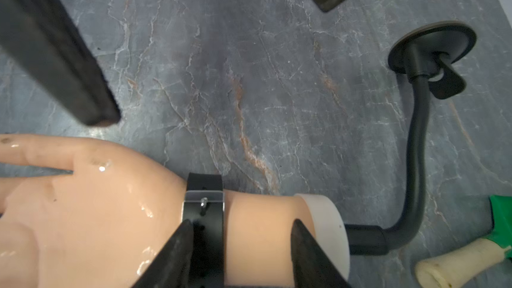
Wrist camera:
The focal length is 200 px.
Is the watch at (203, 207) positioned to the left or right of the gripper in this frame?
Left
